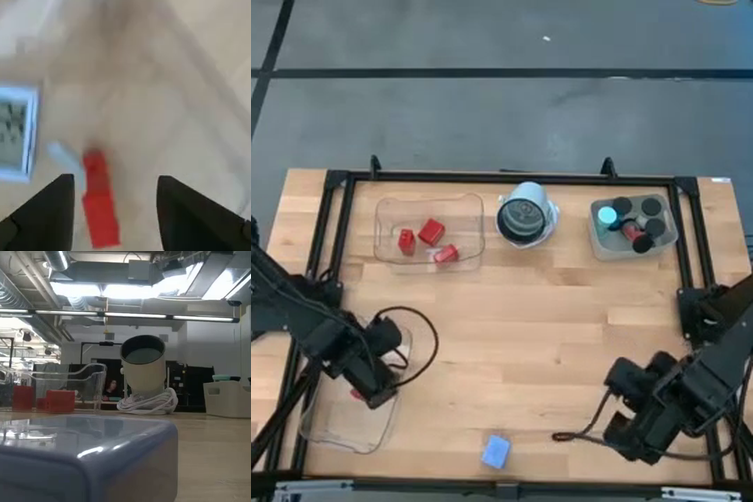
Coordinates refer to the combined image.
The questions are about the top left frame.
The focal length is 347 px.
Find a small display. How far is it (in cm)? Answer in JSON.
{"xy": [6, 132], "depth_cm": 22.5}
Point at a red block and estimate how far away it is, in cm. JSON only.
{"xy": [98, 215], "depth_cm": 19.0}
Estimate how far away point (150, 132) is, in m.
0.243
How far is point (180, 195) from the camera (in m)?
0.089
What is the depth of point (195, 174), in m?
0.253
